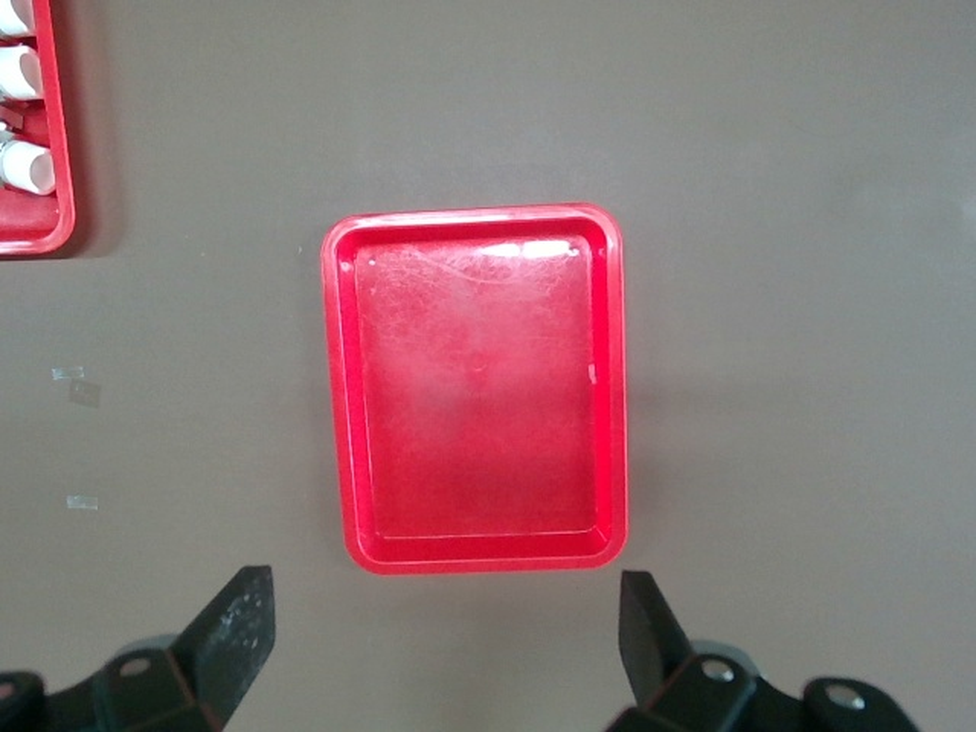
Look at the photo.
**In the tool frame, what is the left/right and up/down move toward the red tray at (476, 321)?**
right: 0.0 cm, then up: 5.8 cm

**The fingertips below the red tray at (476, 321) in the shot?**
yes

